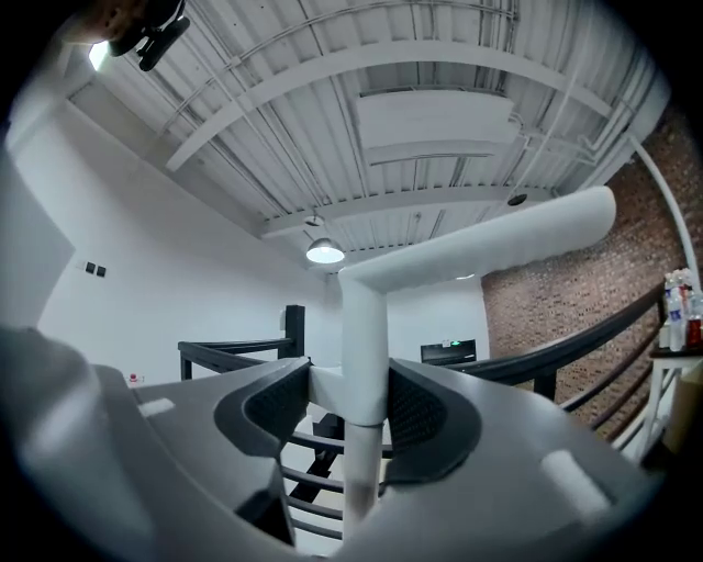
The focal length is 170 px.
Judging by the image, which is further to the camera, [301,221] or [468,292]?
[468,292]

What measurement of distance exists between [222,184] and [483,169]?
12.819 ft

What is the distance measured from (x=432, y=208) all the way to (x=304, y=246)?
3075 mm

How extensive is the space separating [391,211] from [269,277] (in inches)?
101.15

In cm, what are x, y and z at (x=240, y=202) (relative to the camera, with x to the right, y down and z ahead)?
(-183.7, -126.4, 242.8)

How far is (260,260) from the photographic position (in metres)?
2.944

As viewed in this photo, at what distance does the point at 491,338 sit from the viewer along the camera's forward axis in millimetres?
4262

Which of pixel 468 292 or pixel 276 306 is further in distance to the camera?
pixel 468 292

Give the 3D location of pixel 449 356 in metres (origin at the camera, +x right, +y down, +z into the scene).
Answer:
(3.464, 2.711, 4.731)

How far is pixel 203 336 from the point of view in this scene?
66.34 inches

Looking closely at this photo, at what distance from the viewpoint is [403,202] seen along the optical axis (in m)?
2.296

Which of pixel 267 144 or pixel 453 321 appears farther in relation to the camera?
pixel 453 321

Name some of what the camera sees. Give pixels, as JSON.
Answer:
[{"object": "white dustpan handle", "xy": [364, 328]}]

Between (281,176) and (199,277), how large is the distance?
177.5 cm

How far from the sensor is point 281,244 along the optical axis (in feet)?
11.912

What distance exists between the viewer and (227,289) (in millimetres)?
2184

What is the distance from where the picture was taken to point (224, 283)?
6.995ft

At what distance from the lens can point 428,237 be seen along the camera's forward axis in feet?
12.435
